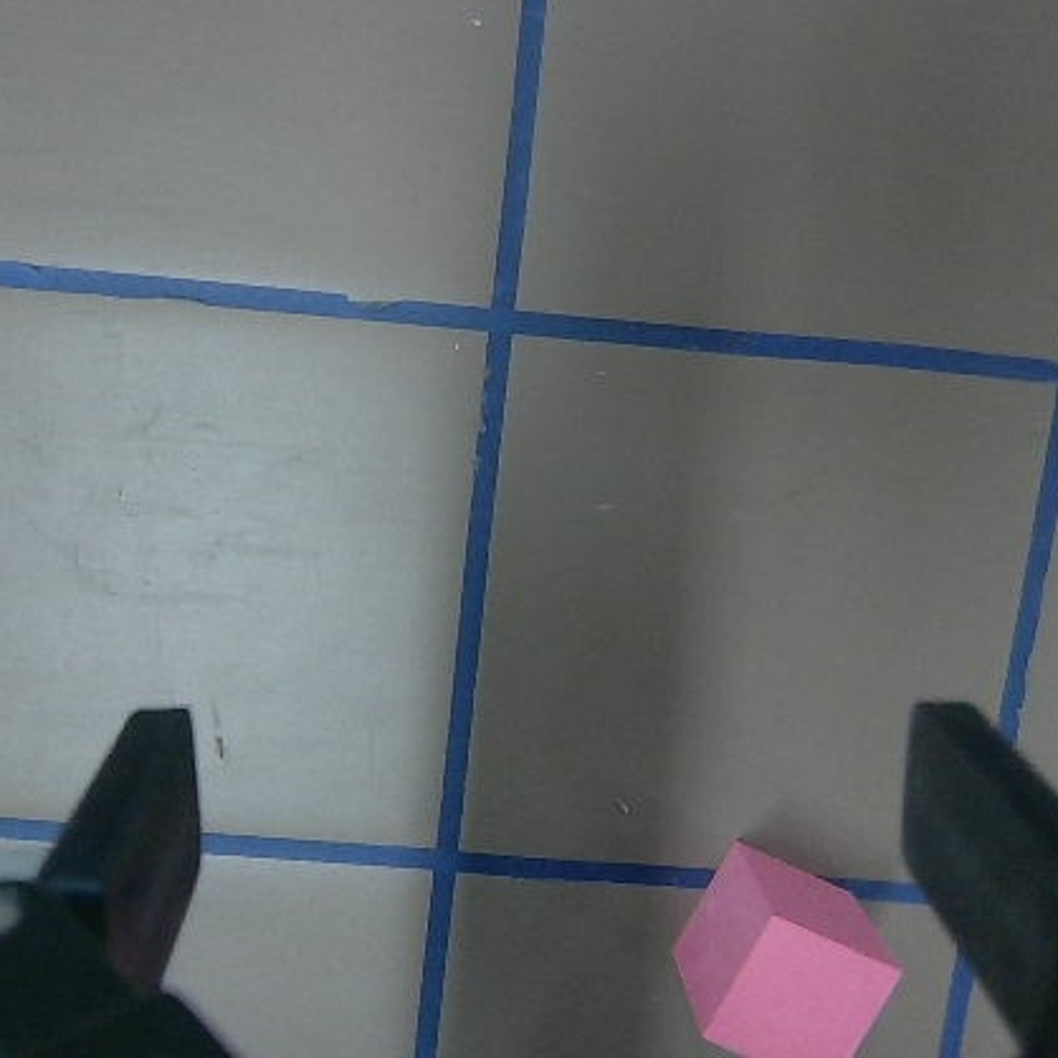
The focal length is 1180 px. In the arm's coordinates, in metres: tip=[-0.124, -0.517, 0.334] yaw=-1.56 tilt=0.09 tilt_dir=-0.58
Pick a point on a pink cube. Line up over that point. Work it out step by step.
Pink cube: pixel (788, 970)
Where the gripper would land: (471, 434)
Offset right in the image ≈ 0.120 m
Offset up in the image ≈ -0.211 m
Image right, in the arm's axes = (cos(yaw), sin(yaw)) = (cos(-1.56), sin(-1.56)) = (0.011, -1.000)
Image up, in the arm's axes = (-sin(yaw), cos(yaw)) = (1.000, 0.011)
Move = offset right × image right + offset up × image up = 0.120 × (0.011, -1.000) + (-0.211) × (1.000, 0.011) = (-0.210, -0.122) m
Goal = tip + move = (-0.124, -0.517) + (-0.210, -0.122) = (-0.334, -0.639) m
Length of the move = √((-0.210)² + (-0.122)²) = 0.243 m
Lined up already (within 0.02 m)? 0.243 ≥ 0.02, so no
